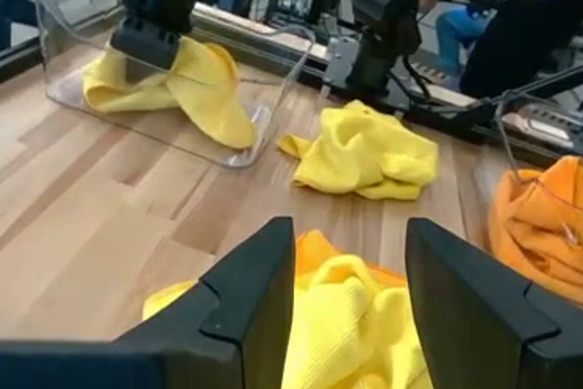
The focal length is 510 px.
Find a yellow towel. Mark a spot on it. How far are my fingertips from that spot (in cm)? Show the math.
Where the fingertips would meet: at (356, 244), depth ~ 11.0 cm
Yellow towel: at (366, 158), depth ~ 52.0 cm
Ahead = object depth - fingertip depth = 52.0 - 11.0 = 41.0 cm
Right of the fingertips ~ 4.8 cm
Down from the fingertips ~ -1.7 cm
Distance = sqrt(ahead**2 + right**2 + down**2) = sqrt(41.0**2 + 4.8**2 + (-1.7)**2) = 41.3 cm
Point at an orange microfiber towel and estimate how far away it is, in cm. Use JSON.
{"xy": [554, 244], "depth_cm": 48.0}
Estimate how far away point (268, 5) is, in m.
2.382
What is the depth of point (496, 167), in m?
0.682
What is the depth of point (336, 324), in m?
0.276
